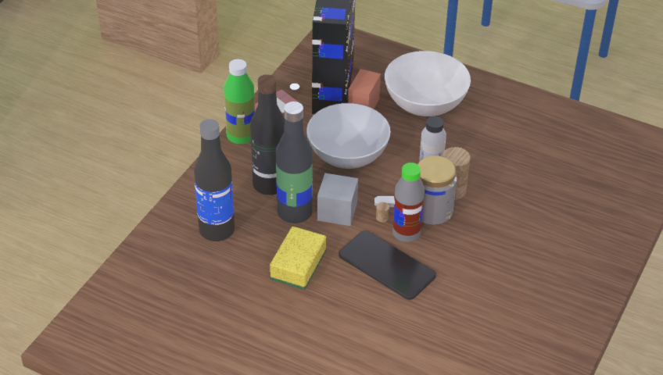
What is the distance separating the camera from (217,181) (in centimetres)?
202.2

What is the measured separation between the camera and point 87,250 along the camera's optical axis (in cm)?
329.4

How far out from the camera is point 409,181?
6.688 ft

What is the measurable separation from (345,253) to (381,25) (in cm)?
201.6

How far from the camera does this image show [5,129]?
3.628 metres

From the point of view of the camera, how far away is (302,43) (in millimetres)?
2504

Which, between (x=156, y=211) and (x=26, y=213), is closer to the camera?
(x=156, y=211)

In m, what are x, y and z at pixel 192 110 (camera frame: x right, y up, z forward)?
(-0.404, 0.224, 3.697)

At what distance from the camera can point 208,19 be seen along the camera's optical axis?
373.9 cm

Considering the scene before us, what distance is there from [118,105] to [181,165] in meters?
0.327

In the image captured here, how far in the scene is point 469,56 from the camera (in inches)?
153.30

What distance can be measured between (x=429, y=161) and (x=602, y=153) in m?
0.367

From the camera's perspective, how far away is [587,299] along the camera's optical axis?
2.034 meters

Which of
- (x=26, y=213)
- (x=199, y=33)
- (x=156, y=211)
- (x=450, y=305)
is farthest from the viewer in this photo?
(x=199, y=33)

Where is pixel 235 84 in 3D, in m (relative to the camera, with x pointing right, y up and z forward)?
(-0.166, 0.178, 2.205)

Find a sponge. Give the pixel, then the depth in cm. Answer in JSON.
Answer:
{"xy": [298, 258], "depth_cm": 204.1}

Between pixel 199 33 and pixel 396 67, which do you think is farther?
pixel 199 33

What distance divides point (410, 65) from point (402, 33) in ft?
5.246
